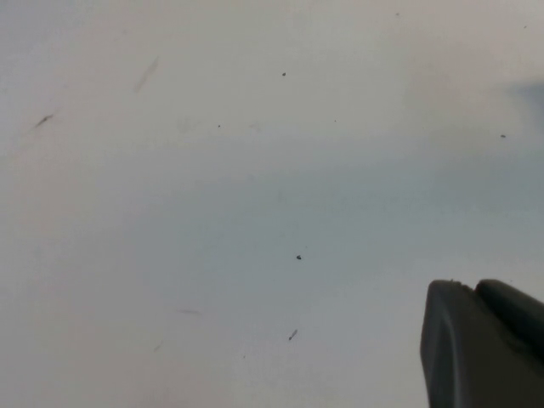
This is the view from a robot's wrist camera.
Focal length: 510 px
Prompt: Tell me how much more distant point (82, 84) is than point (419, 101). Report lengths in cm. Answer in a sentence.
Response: The depth offset of point (82, 84) relative to point (419, 101) is 10.0cm.

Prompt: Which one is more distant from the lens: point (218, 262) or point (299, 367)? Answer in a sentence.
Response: Between point (218, 262) and point (299, 367), the object deeper in the scene is point (218, 262).

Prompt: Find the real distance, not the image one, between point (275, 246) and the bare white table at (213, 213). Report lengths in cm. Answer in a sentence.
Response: A straight line from point (275, 246) to the bare white table at (213, 213) would be 5.3cm long.

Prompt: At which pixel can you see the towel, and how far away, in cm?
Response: No towel in view, so I can't say.

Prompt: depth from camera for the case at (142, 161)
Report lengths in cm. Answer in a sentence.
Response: The camera can't see the case from here.

